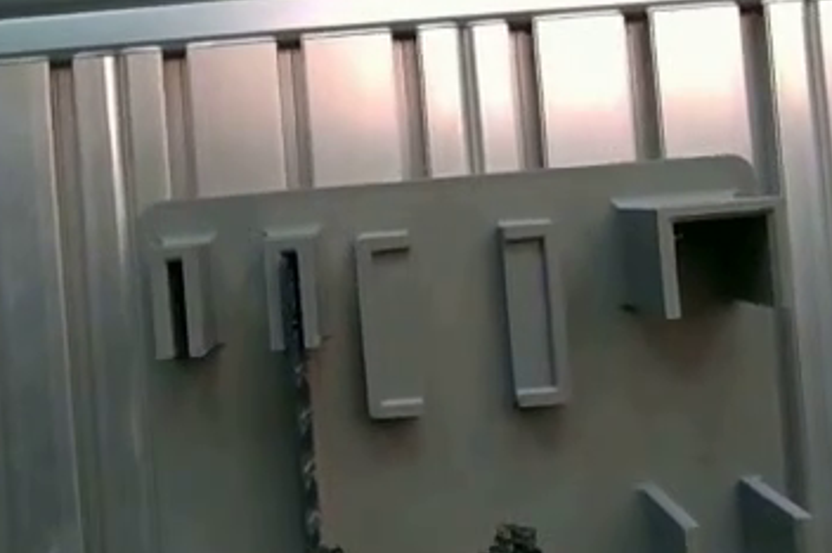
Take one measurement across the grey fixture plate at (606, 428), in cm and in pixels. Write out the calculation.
Actual span ≈ 20.8 cm
Opposite edges: (160, 479), (782, 427)
Span in pixels = √((782 − 160)² + (479 − 427)²) = 624 px
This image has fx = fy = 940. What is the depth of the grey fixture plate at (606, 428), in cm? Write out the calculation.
Depth = focal length × actual span / span in pixels = 940 × 20.8 / 624 = 31.3 cm
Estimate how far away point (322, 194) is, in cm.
31.3
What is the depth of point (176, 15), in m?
0.322
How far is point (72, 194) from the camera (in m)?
0.323
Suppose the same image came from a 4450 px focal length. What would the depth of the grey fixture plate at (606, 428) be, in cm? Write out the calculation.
Depth = focal length × actual span / span in pixels = 4450 × 20.8 / 624 = 148.3 cm
